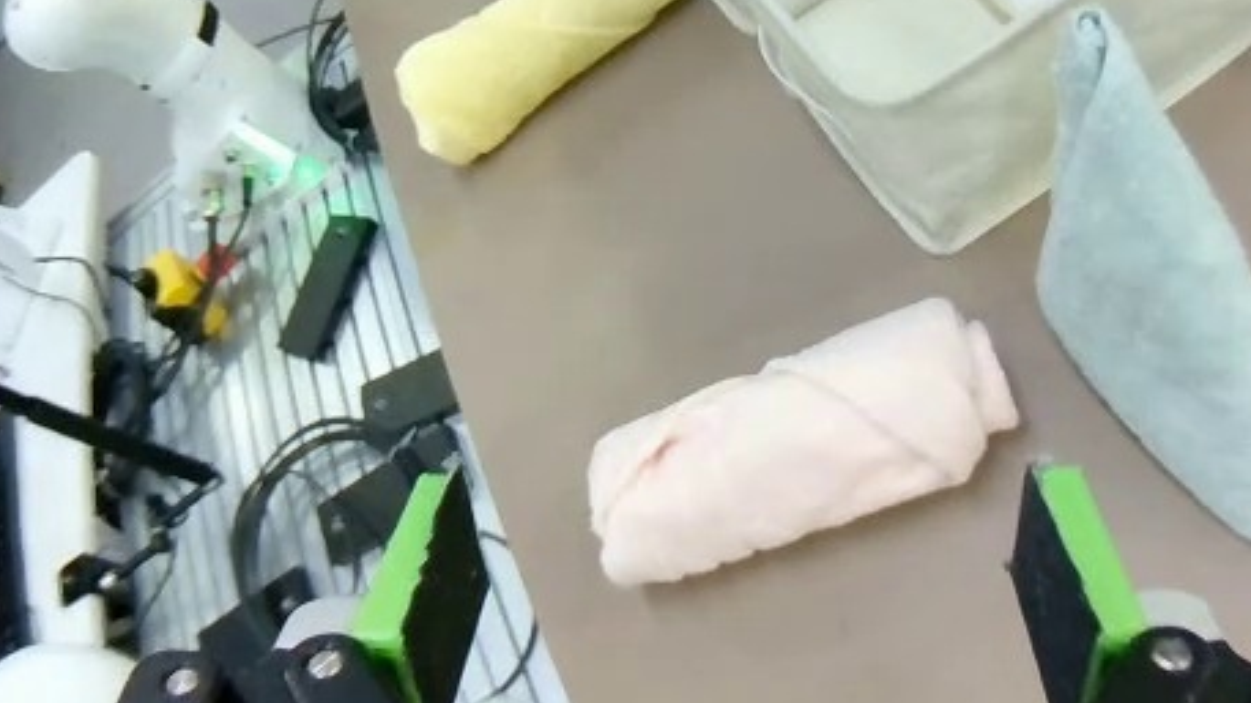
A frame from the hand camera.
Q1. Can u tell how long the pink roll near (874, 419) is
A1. 213 mm.

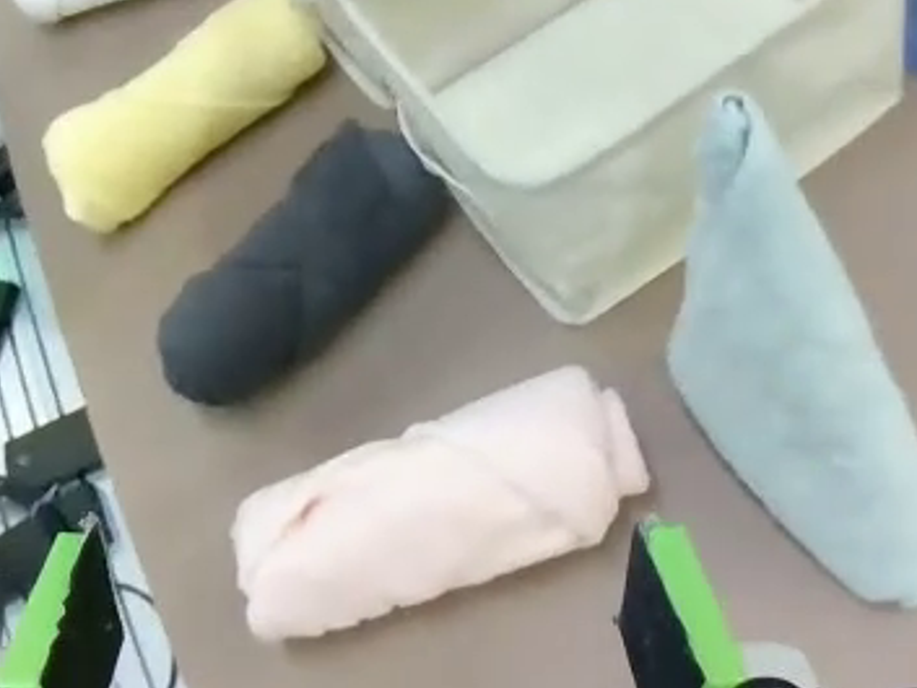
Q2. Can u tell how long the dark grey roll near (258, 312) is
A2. 198 mm.

